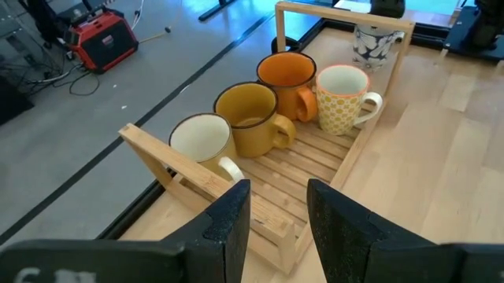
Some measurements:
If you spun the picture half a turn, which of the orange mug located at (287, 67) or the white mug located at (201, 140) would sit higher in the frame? The white mug
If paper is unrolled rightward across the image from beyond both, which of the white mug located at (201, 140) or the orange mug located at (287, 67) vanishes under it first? The white mug
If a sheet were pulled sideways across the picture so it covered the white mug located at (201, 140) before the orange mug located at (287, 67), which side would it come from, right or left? Left
